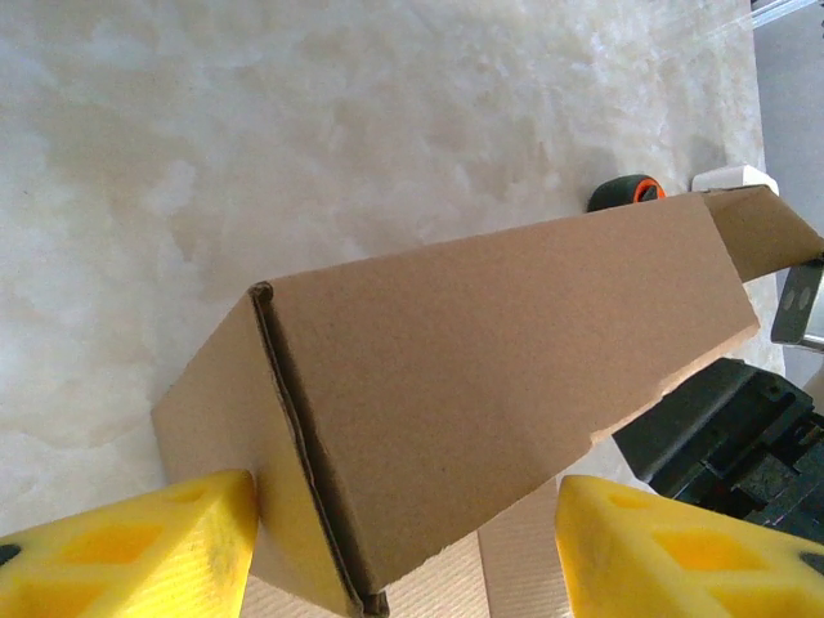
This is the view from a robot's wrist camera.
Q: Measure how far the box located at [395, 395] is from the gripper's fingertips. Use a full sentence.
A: Distance from the claw tips to the box located at [395, 395] is estimated at 24 mm.
